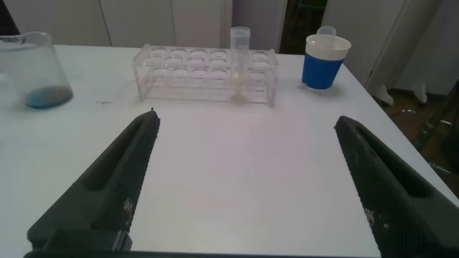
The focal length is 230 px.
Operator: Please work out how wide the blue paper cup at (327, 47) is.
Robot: ~65 millimeters
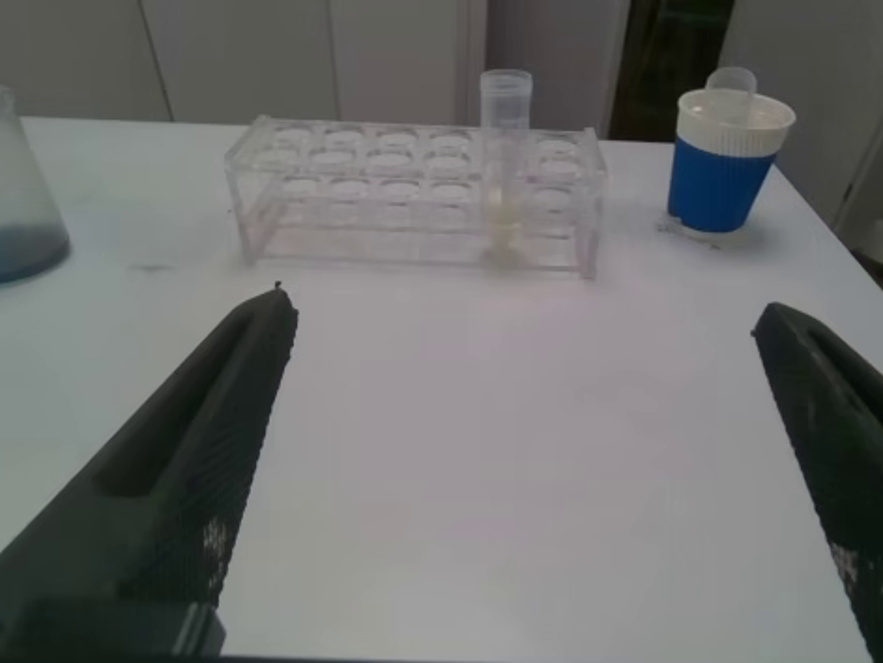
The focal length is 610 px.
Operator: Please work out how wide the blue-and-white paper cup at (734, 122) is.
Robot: ~65 millimeters
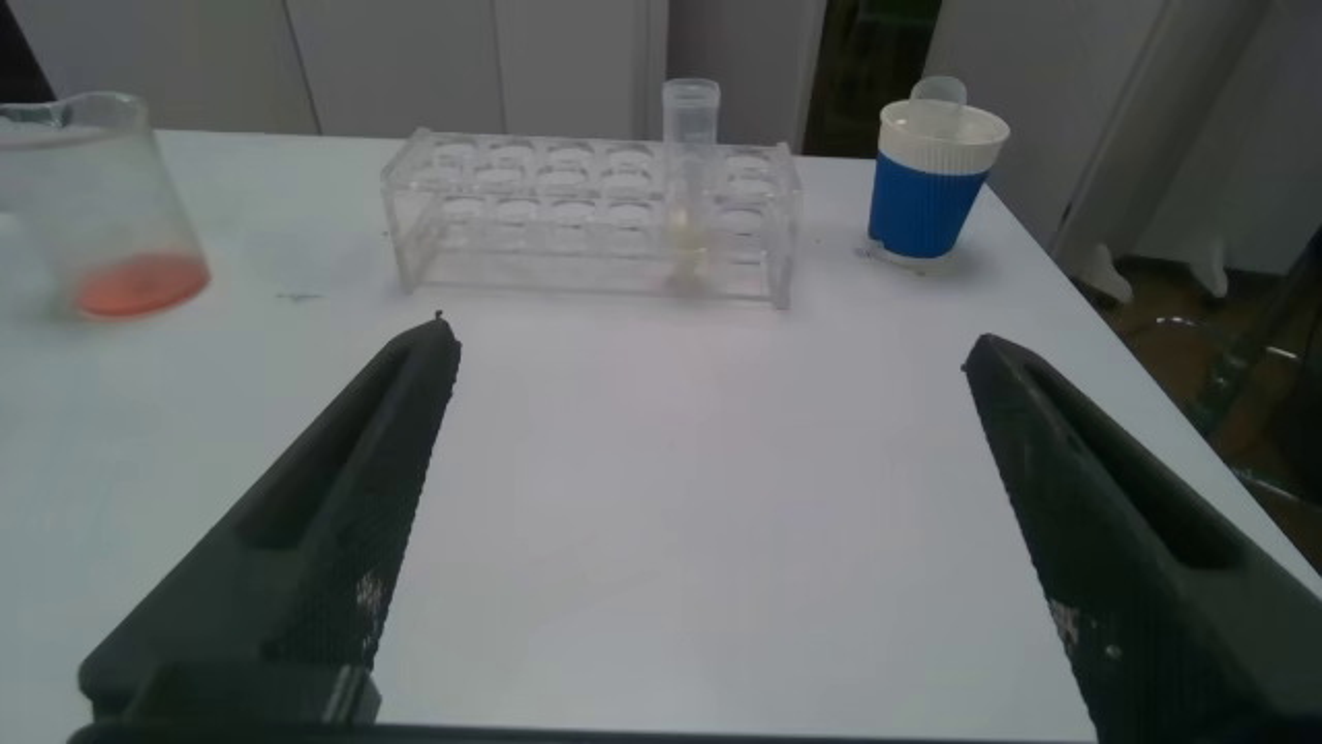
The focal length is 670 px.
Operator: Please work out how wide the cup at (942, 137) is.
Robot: ~69 millimeters
